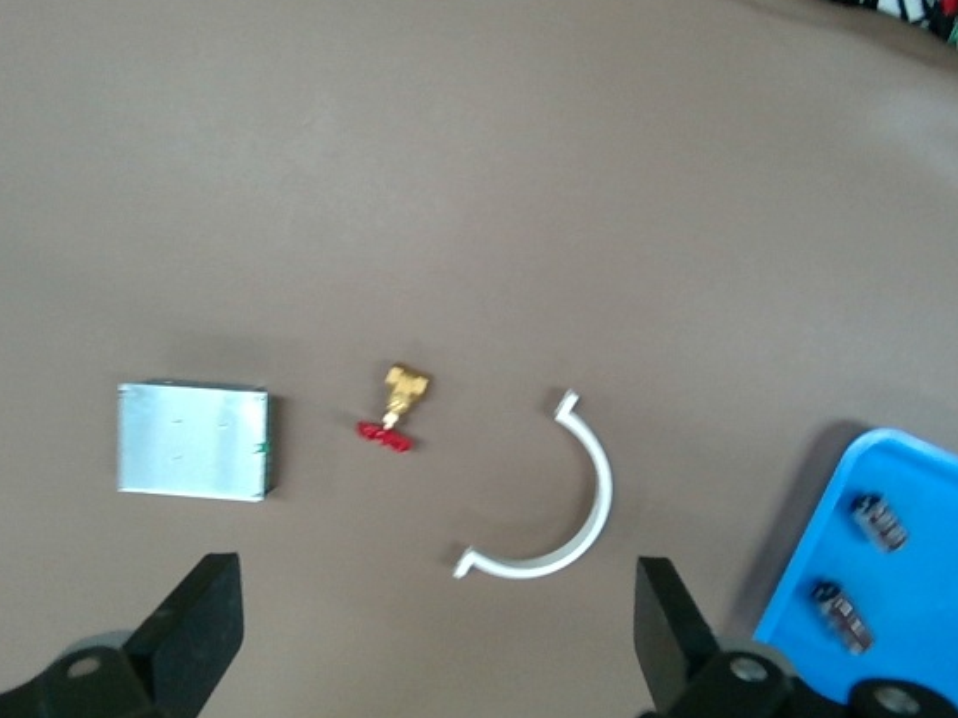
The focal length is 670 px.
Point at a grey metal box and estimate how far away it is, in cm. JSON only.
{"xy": [192, 440], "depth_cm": 59.2}
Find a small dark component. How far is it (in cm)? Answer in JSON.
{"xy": [838, 608], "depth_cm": 60.4}
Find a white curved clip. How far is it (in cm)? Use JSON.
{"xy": [518, 570], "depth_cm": 61.3}
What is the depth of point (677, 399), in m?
0.619
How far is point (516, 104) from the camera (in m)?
0.599
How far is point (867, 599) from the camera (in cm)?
62.8
